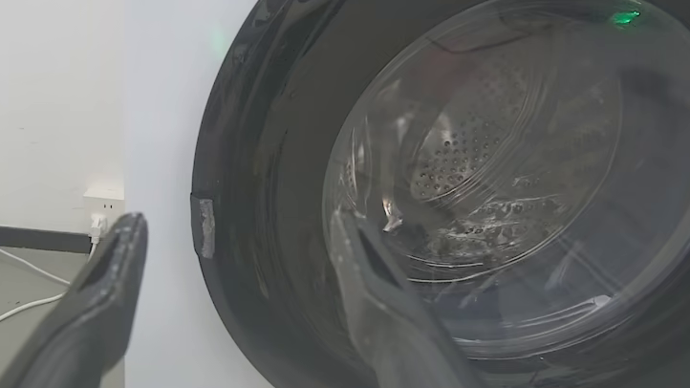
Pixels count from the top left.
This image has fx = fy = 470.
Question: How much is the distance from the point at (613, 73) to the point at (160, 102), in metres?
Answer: 0.34 m.

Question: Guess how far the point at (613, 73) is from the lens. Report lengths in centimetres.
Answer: 39 cm.

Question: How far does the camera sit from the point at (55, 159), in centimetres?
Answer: 92 cm.

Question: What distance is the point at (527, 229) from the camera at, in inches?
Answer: 19 in.

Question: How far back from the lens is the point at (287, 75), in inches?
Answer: 12 in.

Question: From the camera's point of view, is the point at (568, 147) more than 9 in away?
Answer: Yes.

